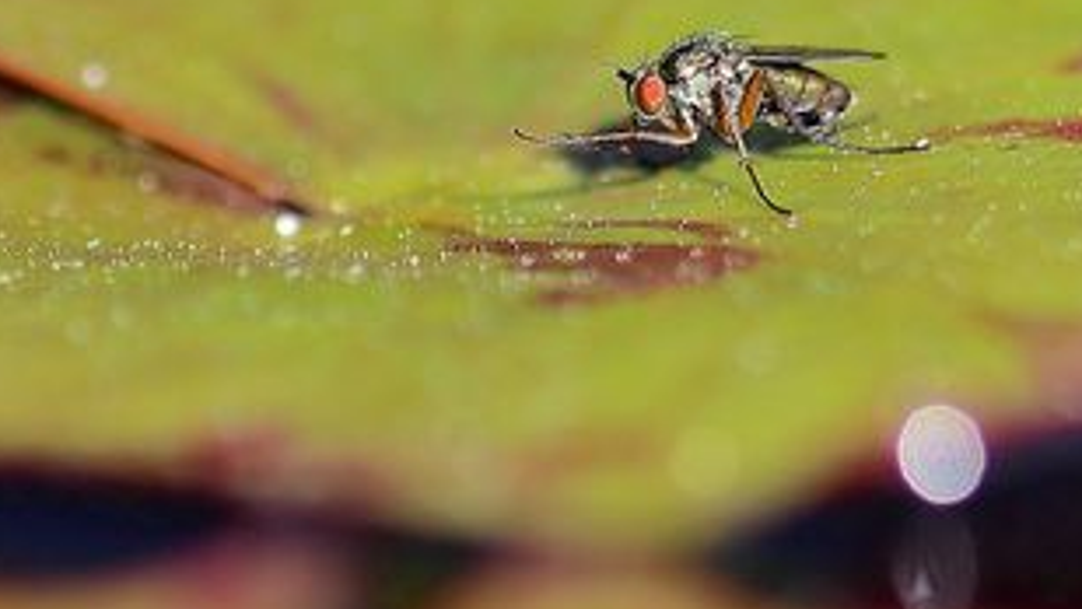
Along its longest axis, how long is the fly? Answer in cm.

1.0

How far does the fly lie from the point of view of this shot? Answer in cm.

10.0

